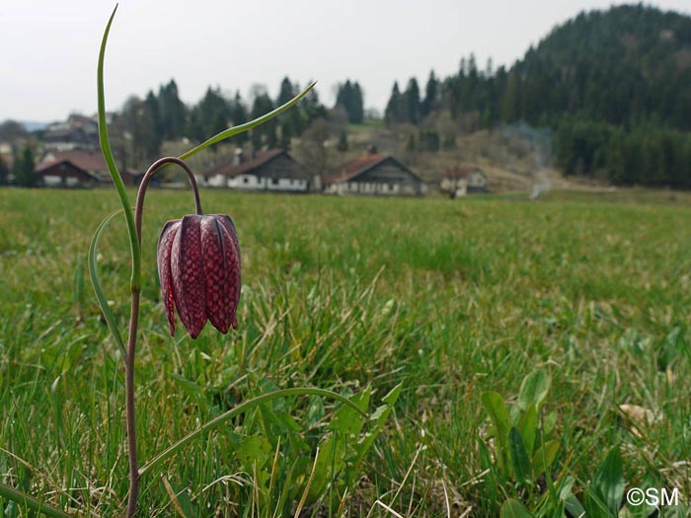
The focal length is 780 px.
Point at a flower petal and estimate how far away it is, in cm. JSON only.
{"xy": [189, 274], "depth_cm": 25.5}
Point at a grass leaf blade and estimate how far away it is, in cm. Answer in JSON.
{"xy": [113, 163], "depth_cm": 22.9}
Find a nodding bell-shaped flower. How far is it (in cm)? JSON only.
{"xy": [199, 271], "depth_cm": 25.5}
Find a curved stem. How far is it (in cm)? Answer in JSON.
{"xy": [133, 332], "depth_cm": 24.1}
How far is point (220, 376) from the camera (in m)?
0.383
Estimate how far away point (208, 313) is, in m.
0.257
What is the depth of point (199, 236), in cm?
25.4
